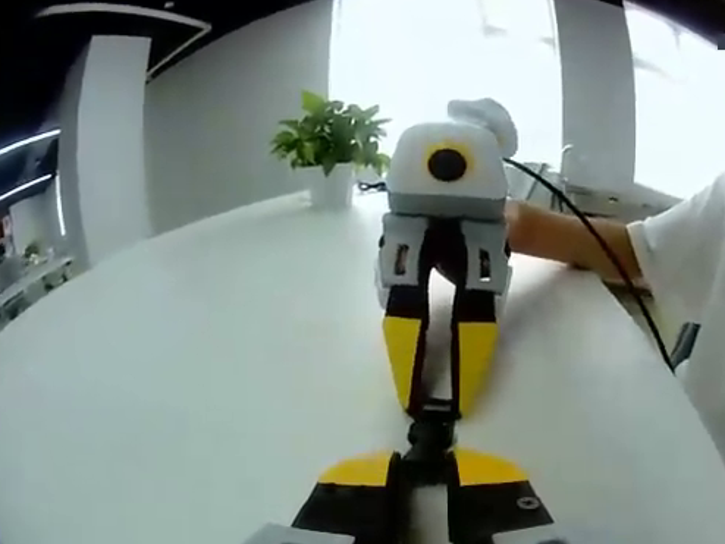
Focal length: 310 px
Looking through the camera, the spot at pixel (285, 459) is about 0.13 m away.
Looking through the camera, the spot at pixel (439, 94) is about 2.08 m away.
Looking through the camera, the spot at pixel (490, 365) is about 0.18 m away.
